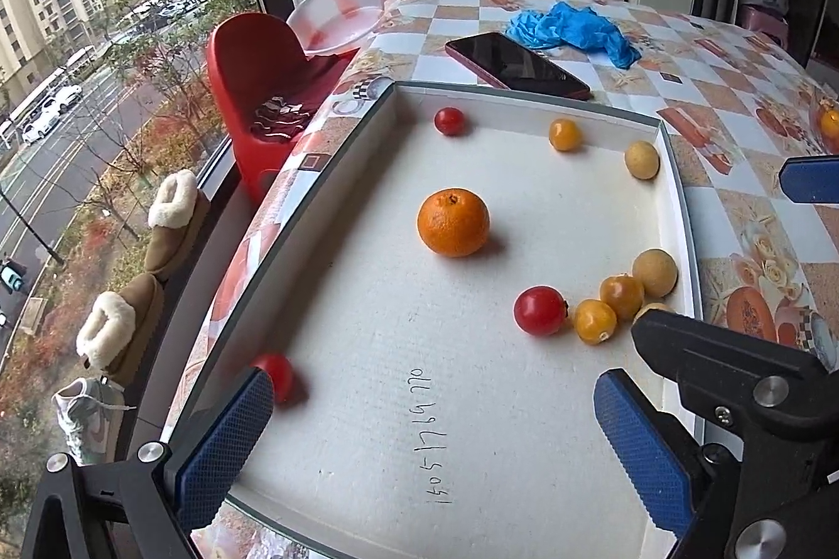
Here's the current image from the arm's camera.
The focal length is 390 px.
Which is the shorter object by length in real life, the orange at (454,222) or the small red tomato at (541,309)?
the small red tomato

To reach the white tray at (391,329), which way would the small red tomato at (541,309) need to slide across the image, right or left?
left

Does the phone have to move farther from or closer to the camera to get to the orange at (454,222)?
closer

If a person carried the phone to the small red tomato at (541,309), would they be moving it farther from the camera or closer to the camera?
closer

When the orange at (454,222) is moved to the phone, is the motion up or down in the image?
up

The phone doesn't move, so does the white tray at (391,329) have to travel farther from the camera or closer to the camera to get to it?
farther

In the image, is the white tray at (391,329) up or down from the phone?
down

Which way does the small red tomato at (541,309) have to go in the picture to reach the orange at (454,222)? Up or down?
up

